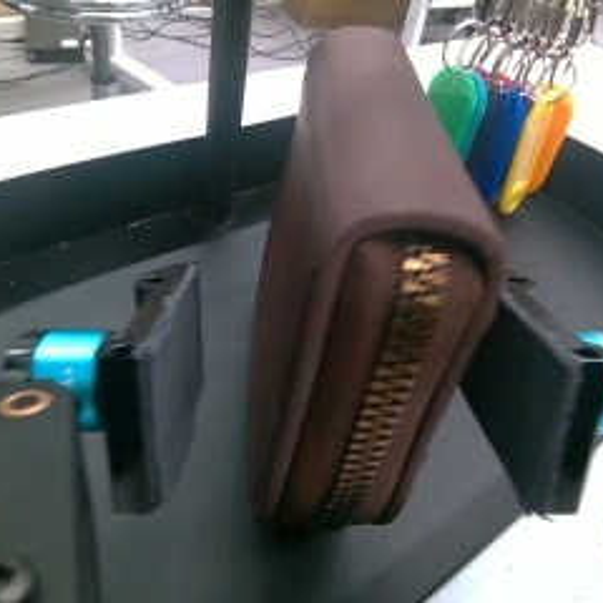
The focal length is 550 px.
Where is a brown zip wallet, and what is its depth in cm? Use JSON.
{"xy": [353, 312], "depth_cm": 7.5}
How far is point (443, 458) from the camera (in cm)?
14.7
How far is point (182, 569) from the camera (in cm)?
12.0
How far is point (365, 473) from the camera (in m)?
0.094
